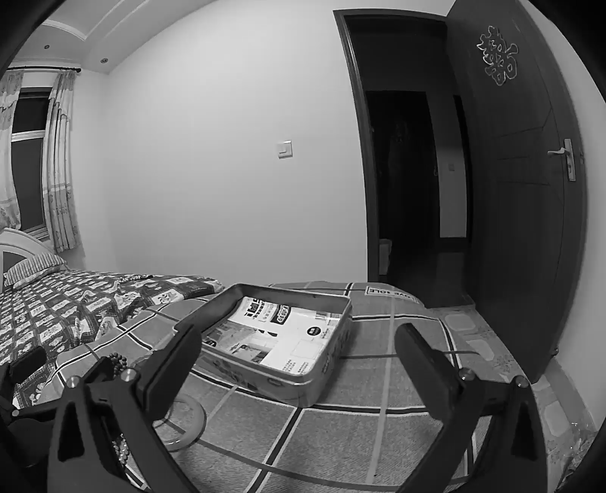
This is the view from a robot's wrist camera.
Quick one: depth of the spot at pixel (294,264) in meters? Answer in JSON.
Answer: {"value_m": 1.43}
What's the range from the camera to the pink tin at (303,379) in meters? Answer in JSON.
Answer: {"value_m": 0.17}
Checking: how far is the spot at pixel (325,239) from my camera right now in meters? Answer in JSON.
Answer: {"value_m": 1.33}
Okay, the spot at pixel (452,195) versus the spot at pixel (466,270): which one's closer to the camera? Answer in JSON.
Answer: {"value": "spot at pixel (466,270)"}
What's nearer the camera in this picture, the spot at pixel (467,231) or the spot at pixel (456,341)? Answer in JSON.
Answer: {"value": "spot at pixel (456,341)"}
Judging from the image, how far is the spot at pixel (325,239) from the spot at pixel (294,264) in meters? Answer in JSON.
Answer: {"value_m": 0.25}
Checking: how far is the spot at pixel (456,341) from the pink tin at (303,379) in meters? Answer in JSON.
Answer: {"value_m": 0.19}
